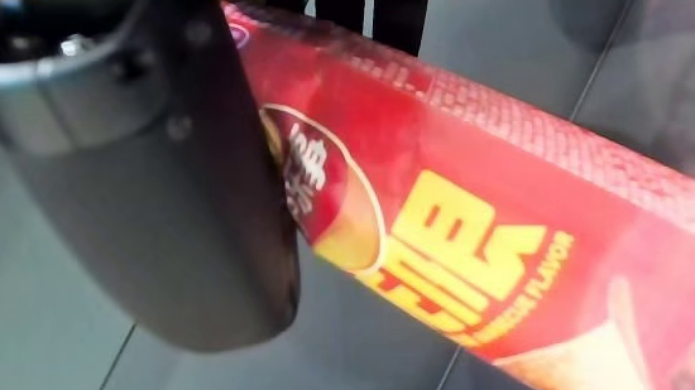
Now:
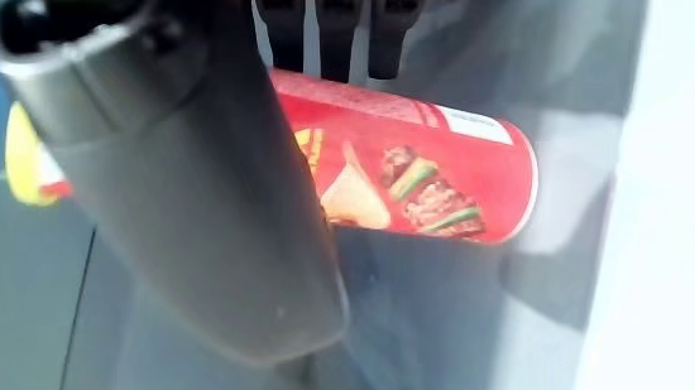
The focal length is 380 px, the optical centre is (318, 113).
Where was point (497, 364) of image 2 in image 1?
out of view
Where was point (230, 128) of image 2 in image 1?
on the gripper
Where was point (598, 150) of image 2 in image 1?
out of view
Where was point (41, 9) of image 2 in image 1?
on the gripper
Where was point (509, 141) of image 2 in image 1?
out of view
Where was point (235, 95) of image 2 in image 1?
on the gripper
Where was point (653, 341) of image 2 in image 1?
out of view
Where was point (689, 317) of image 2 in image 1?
out of view
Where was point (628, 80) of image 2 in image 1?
out of view
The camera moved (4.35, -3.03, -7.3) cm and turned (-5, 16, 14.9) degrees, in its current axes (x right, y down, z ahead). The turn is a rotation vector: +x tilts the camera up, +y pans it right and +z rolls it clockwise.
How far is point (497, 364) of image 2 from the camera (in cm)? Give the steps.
Match in image 1: out of view, so can't triangulate
Estimated depth ≈ 15.3 cm
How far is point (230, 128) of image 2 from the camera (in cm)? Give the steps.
Match in image 1: it moves with the camera, so can't triangulate
Estimated depth ≈ 5.8 cm
